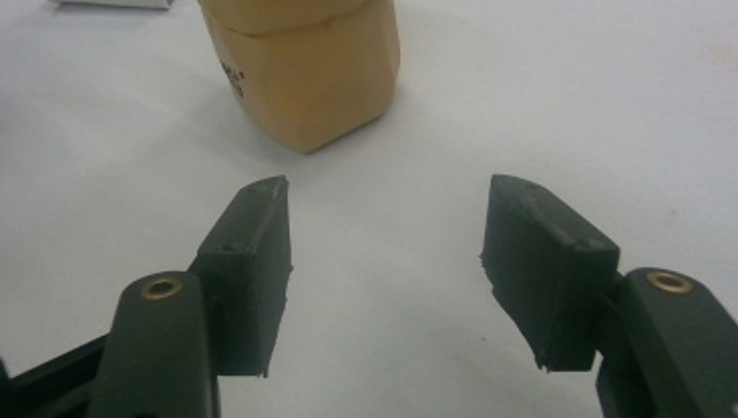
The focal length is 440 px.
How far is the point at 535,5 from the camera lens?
232 millimetres

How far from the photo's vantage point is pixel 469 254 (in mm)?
152

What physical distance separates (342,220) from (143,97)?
0.135 meters

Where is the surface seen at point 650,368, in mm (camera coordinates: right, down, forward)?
(38, 21, 59)

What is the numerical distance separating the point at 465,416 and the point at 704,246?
0.098 metres

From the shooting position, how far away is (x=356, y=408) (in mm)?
127

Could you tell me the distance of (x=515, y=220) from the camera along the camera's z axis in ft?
0.293

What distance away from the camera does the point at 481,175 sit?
6.75 inches

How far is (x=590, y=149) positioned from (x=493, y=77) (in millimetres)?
56

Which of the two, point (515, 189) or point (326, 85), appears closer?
point (515, 189)

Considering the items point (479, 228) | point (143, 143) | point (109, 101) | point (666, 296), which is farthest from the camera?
point (109, 101)

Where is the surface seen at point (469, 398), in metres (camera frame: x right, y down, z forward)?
(0.029, 0.055, 0.126)

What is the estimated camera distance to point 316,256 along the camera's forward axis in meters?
0.158

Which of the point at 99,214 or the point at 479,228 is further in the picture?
the point at 99,214

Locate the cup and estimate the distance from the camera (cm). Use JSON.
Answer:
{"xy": [302, 49], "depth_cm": 14.5}

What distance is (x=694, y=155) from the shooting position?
167 mm

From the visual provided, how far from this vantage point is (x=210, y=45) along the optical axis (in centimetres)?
24.3

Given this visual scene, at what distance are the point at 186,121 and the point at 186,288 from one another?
6.27 inches
